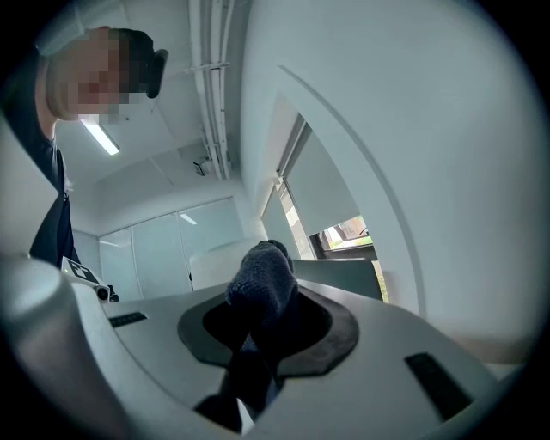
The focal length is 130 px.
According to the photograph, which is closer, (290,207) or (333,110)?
(333,110)

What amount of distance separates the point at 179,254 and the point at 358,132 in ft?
10.446

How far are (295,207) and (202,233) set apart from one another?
223.3cm

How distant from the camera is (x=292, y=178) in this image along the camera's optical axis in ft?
3.615

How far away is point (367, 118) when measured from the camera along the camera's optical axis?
23.7 centimetres

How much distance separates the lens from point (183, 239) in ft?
7.954

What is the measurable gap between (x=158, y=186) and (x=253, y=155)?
2.963m

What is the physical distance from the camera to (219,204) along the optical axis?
2807mm

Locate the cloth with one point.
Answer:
(259, 284)

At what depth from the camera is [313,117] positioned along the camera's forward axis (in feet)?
1.293

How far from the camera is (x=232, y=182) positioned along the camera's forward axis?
3.006m

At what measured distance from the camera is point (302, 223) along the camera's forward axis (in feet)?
3.889

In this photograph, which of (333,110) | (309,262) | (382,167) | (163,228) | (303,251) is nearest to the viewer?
(382,167)

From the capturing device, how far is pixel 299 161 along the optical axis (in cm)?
91.4

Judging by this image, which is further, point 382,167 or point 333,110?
point 333,110

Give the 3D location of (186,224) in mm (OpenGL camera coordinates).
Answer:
(-1899, -163, -2521)

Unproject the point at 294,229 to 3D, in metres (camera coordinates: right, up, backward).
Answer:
(0.203, -0.118, -1.287)

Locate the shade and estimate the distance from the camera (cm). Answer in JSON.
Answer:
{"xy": [323, 187], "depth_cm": 75.5}

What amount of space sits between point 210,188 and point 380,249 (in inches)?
126.41
